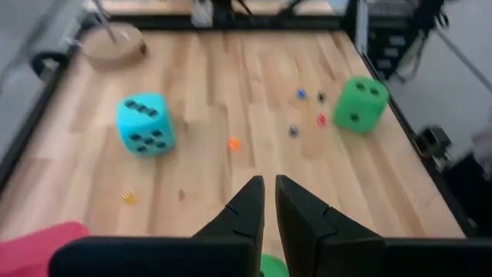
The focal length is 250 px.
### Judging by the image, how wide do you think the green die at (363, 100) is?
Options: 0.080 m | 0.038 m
0.080 m

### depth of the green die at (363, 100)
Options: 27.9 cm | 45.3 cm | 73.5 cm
45.3 cm

